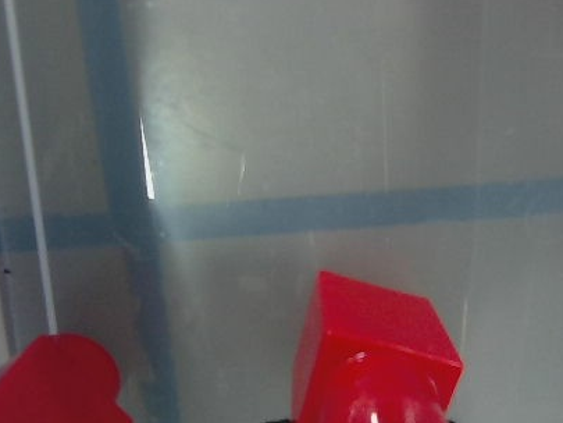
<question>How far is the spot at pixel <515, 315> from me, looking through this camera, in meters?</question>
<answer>The spot at pixel <515, 315> sits about 0.178 meters away.</answer>
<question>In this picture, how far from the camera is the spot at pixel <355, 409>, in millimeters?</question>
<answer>It's about 124 millimeters away.</answer>
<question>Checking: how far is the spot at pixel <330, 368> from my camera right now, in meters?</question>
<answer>The camera is 0.139 meters from the spot at pixel <330, 368>.</answer>
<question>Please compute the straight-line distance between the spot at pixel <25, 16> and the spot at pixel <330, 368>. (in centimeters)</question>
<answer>About 10.8 centimeters.</answer>
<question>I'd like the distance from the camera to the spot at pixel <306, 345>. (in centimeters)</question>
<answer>It's roughly 16.0 centimeters from the lens.</answer>
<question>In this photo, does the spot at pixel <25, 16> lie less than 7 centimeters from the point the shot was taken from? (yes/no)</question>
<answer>no</answer>
